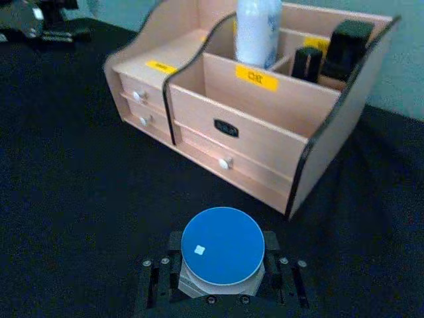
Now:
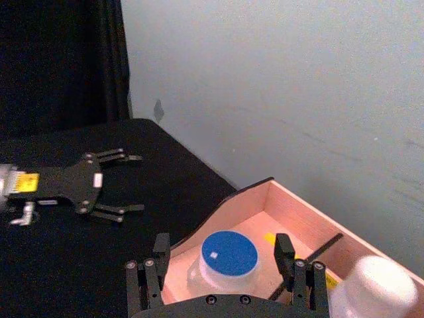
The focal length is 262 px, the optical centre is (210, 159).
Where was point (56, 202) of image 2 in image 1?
[5, 38]
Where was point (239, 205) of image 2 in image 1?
[172, 13]
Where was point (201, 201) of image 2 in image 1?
hidden
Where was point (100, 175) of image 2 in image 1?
[38, 10]
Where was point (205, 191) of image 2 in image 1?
hidden
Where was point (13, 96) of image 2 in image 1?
out of view
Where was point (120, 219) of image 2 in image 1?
[70, 40]
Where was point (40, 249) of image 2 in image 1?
[13, 111]
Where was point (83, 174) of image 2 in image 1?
[22, 10]
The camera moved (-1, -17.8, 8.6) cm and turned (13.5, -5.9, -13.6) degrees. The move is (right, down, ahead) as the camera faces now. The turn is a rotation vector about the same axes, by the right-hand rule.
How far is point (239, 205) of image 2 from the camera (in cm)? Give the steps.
In image 1: (172, 13)
Lens distortion: small
With the camera's turn undone = (172, 13) rotated by (-13.5, 5.9, 13.6) degrees = (226, 84)
Parallax in y = 84 − 205 = -121 px
Pixels from centre = 84 − 159 = -75 px
Depth = (focal length × move down − pixels from centre × move ahead) / parallax = (262 × (-17.8) − (-75) × 8.6) / (-121) = (-4663.6 − (-645)) / (-121) = -4018.6 / (-121) = 33.2 cm
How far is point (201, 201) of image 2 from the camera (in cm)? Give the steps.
In image 1: hidden, so can't triangulate
Estimated depth ≈ 51.4 cm
